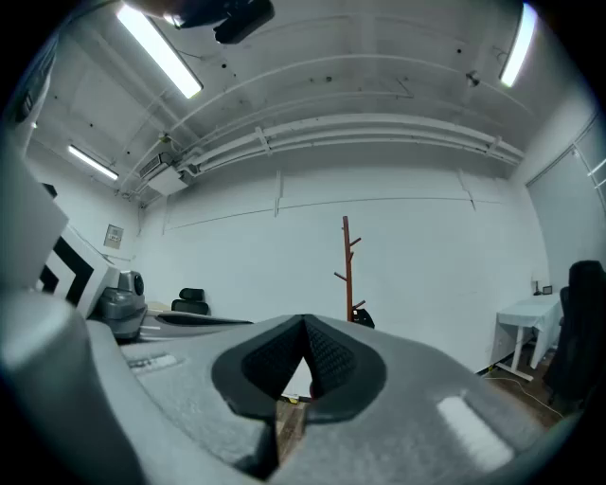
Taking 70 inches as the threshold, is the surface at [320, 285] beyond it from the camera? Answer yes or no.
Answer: no
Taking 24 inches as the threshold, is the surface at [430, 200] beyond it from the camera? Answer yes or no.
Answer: yes
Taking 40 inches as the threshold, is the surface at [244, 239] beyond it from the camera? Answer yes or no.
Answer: yes
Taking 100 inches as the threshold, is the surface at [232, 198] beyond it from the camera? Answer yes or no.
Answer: no
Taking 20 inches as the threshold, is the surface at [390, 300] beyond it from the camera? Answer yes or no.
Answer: yes
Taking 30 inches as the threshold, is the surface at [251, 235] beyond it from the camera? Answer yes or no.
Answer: yes
